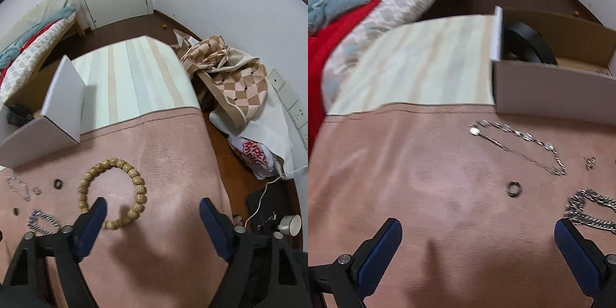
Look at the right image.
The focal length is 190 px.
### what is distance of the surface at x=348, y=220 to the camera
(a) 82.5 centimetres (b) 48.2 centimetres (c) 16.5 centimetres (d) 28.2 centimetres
(c)

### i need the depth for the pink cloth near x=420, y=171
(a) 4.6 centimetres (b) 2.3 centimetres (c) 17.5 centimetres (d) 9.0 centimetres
(c)

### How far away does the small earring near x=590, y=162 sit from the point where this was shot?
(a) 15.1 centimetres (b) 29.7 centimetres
(a)

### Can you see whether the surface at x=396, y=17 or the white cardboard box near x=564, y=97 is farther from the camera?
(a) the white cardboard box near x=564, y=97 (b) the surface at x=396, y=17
(b)

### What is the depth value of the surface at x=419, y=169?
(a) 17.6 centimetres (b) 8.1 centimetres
(a)

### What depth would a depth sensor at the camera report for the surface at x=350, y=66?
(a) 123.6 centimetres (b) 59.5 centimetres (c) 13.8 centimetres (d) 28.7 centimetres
(d)

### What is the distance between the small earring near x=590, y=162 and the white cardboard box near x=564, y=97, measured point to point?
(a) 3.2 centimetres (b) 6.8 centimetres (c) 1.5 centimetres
(b)

